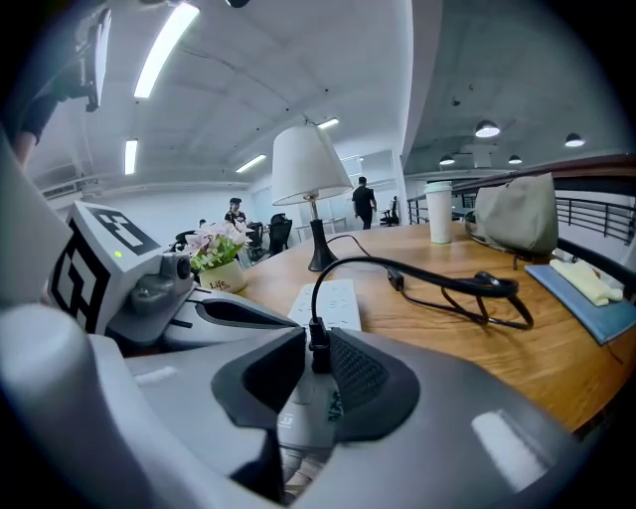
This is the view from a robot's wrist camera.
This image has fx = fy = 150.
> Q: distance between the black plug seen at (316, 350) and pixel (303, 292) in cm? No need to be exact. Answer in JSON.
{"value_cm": 14}
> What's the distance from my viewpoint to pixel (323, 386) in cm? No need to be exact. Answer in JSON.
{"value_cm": 9}
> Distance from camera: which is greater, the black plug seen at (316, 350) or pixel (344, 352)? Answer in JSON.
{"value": "black plug seen at (316, 350)"}
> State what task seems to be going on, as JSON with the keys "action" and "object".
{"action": "plugging in or unplugging", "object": "power cord at a power strip"}
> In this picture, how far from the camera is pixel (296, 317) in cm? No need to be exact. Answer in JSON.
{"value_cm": 17}
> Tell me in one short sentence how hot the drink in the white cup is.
The photo can't show the temperature of anything in the cup.
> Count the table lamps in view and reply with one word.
One
